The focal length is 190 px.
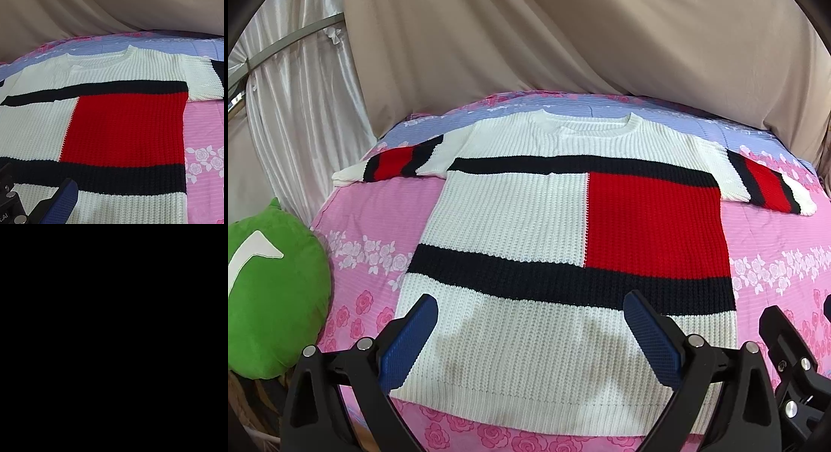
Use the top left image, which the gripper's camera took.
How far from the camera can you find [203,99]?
344 millimetres

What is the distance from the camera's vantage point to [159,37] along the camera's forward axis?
0.602m

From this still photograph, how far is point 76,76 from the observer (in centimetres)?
46.1

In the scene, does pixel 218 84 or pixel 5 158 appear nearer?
pixel 5 158

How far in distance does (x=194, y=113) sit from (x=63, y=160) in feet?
0.824

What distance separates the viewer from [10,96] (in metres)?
0.459

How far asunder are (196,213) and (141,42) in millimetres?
500

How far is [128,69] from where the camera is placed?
44.5 centimetres

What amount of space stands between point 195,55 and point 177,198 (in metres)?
0.409

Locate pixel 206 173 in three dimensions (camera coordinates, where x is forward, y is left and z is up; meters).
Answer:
(0.242, -0.139, -0.092)

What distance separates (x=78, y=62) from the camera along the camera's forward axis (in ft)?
1.698

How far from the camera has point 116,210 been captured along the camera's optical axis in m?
0.223

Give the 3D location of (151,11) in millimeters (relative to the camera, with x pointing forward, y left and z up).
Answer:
(535, -111, 329)

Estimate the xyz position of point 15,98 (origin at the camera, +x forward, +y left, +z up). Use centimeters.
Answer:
(44.6, 25.9, 3.9)

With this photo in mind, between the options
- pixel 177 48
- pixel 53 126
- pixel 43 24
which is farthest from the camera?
pixel 43 24

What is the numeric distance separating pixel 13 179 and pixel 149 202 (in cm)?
23.4

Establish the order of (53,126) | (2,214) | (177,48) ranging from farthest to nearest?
(177,48)
(53,126)
(2,214)

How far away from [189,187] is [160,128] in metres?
0.111

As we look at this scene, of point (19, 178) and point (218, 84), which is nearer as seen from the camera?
point (19, 178)

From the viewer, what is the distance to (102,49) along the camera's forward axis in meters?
0.548

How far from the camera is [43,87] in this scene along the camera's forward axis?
1.499ft

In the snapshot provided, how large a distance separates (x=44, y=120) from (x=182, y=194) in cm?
29.4

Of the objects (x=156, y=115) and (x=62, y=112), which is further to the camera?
(x=62, y=112)
